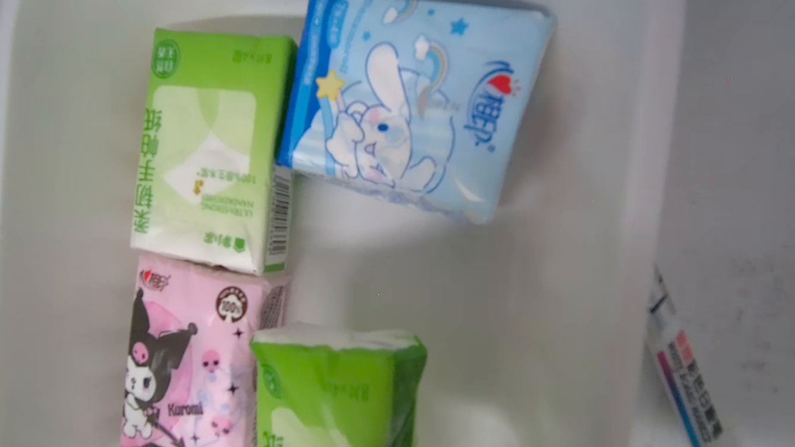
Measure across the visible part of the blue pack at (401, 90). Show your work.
Actual span ≈ 6.8 cm
Opposite edges: (297, 65), (520, 120)
Span in pixels = √((520 − 297)² + (120 − 65)²) = 230 px
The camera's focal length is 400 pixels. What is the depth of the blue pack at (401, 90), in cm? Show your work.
Depth = focal length × actual span ÷ span in pixels = 400 × 6.8 ÷ 230 = 11.8 cm
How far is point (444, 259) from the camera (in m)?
0.141
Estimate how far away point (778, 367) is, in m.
0.119
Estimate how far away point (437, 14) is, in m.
0.110
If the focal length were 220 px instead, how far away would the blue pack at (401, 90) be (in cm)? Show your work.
Depth = focal length × actual span ÷ span in pixels = 220 × 6.8 ÷ 230 = 6.5 cm
